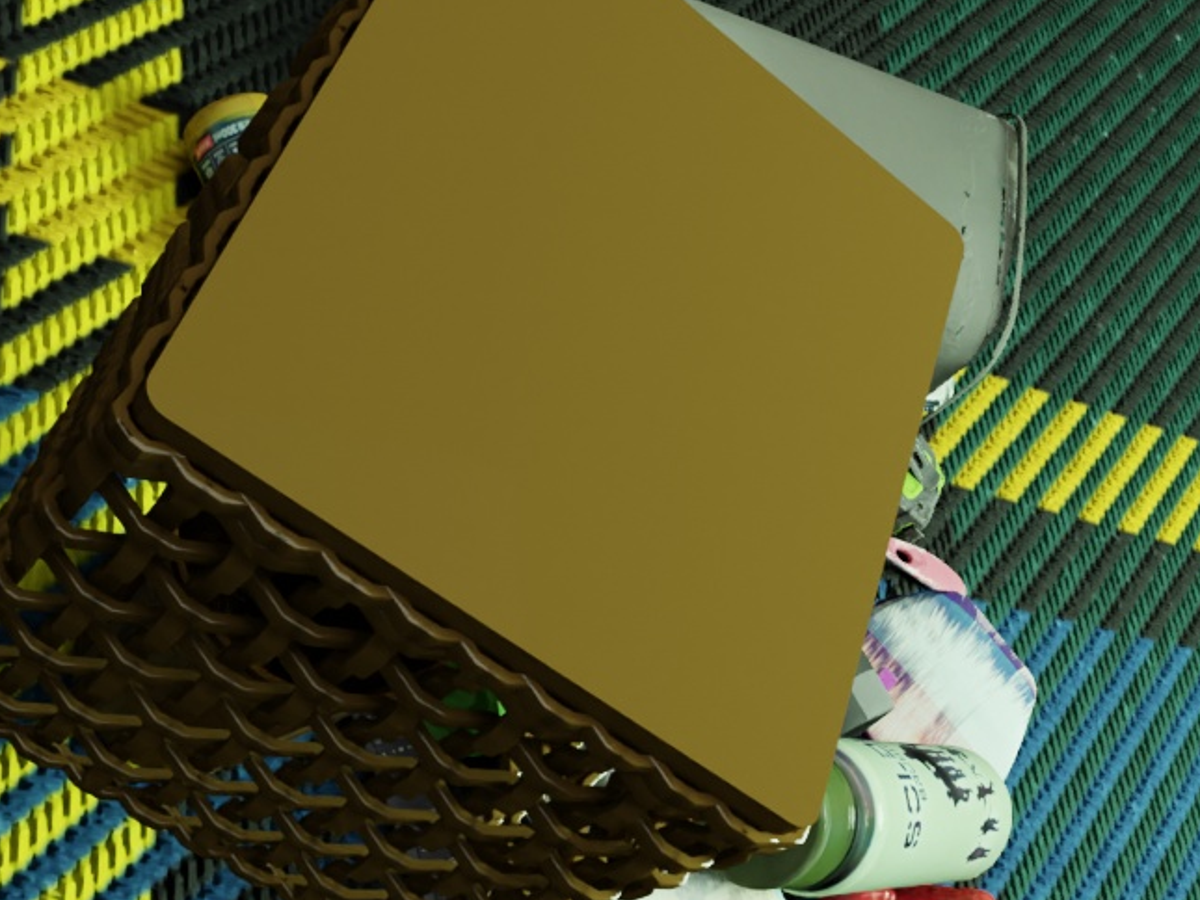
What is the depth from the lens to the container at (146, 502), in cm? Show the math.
Edge pixels: (70, 518), (473, 701)
Physical span across the line of sight ≈ 18.9 cm
Span in pixels = √((473 - 70)² + (701 - 518)²) = 443 px
Focal length ≈ 1710 px
Distance = focal length · physical span / span in pixels = 1710 · 18.9 / 443 = 73.0 cm
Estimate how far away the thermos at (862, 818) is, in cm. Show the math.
Edge pixels: (726, 869), (992, 867)
Physical span across the line of sight ≈ 13.2 cm
Span in pixels = √((992 - 726)² + (869 - 867)²) = 266 px
Distance = focal length · physical span / span in pixels = 1710 · 13.2 / 266 = 84.9 cm
